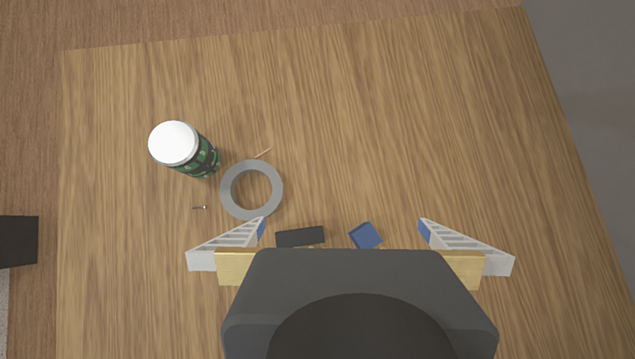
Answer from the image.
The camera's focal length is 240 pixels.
The z-distance from the camera to the block at (299, 237) is 0.414 meters.
Straight-line range from the fingertips to the roll of tape at (232, 181): 0.323 meters.
To point right at the block at (365, 236), the image-frame shift for the gripper is down.
